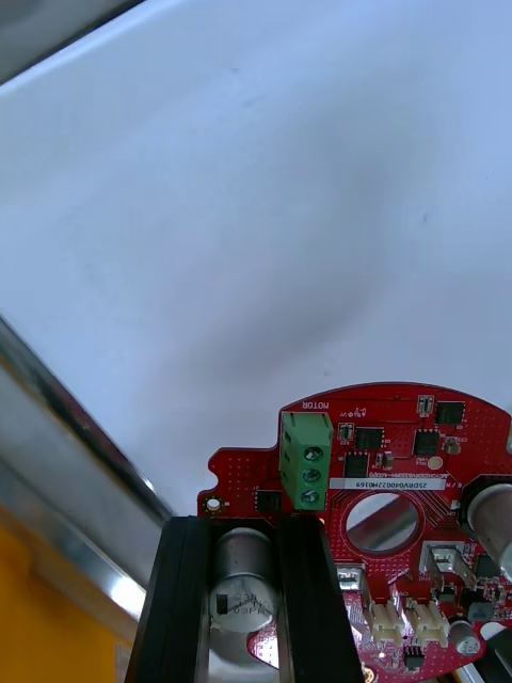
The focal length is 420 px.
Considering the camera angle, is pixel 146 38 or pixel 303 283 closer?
pixel 146 38

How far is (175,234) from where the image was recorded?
138mm

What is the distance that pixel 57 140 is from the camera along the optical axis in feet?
0.401

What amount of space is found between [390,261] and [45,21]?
13.2cm

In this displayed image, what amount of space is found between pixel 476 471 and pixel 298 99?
4.77 inches

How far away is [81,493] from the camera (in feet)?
0.482

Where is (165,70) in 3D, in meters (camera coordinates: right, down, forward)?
(-0.024, -0.077, 0.123)

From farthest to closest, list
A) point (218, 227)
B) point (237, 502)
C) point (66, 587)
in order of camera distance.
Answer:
1. point (66, 587)
2. point (218, 227)
3. point (237, 502)

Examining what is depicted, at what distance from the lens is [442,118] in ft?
0.474

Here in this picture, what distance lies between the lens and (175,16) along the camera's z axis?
11.9 centimetres

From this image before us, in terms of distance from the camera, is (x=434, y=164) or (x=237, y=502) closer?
(x=237, y=502)

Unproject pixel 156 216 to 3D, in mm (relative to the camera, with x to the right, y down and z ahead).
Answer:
(-29, -37, 135)

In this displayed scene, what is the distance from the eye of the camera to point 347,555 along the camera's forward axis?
11.3 cm

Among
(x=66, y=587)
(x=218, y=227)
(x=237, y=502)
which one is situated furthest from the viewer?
(x=66, y=587)

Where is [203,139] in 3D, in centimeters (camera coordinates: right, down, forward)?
(-1.3, -6.0, 13.1)

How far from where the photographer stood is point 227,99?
0.129m

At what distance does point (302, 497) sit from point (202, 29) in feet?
0.434

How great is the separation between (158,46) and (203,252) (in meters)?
0.061

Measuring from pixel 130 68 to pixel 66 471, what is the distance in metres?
0.129

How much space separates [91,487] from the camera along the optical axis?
0.148m

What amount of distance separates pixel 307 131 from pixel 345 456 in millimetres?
102

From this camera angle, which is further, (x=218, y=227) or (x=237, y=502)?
(x=218, y=227)

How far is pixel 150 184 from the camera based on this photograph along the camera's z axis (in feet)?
0.432
